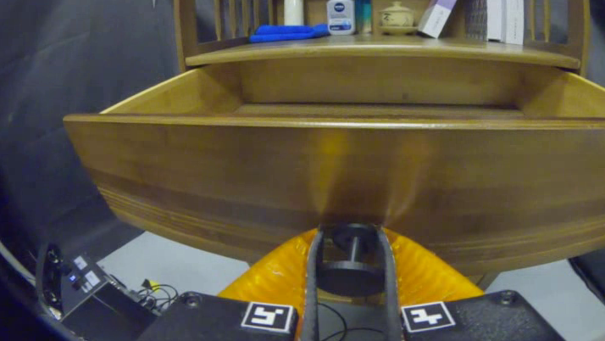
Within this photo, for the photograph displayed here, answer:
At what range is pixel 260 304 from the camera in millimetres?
81

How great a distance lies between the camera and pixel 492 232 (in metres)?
0.131

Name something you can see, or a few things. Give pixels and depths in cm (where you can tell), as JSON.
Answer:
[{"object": "countertop", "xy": [381, 51], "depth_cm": 25.6}, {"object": "round dark knob", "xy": [355, 254]}, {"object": "blue cloth", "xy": [288, 33], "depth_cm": 46.4}, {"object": "small pot", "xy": [396, 18], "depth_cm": 43.7}]

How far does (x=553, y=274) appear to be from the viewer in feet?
1.094

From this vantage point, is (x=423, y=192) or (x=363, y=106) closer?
(x=423, y=192)

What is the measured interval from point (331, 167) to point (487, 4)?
464mm

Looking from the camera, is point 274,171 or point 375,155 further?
point 274,171

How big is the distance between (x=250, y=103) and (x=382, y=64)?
24.0 centimetres

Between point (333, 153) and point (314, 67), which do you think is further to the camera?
point (314, 67)

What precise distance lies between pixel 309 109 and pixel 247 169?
297 mm

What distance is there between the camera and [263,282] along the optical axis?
10.4cm

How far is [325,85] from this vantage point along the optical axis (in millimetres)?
405

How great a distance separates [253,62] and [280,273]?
1.320 feet

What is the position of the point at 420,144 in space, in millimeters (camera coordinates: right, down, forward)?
(51, -12, 110)

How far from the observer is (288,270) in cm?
11.3

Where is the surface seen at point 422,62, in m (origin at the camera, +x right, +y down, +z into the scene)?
(0.171, -0.177, 0.337)

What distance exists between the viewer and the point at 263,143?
0.132 m

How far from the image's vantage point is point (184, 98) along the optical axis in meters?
0.326
